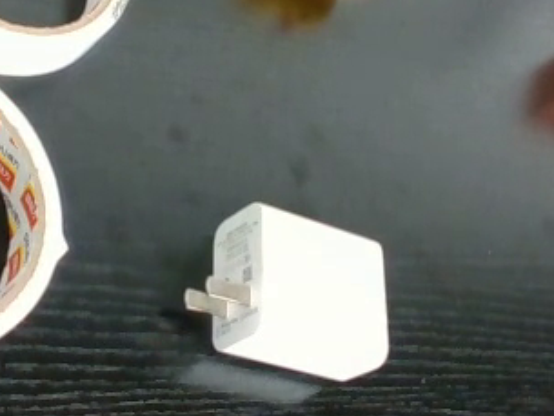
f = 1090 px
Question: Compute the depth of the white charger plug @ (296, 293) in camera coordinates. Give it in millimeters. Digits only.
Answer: 355

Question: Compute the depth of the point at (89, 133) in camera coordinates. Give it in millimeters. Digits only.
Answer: 368

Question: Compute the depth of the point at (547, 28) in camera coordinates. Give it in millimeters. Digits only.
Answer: 579

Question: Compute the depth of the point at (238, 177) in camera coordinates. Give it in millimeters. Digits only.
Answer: 402

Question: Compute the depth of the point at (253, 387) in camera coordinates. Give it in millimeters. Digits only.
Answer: 369

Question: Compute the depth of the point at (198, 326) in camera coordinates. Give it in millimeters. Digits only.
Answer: 365

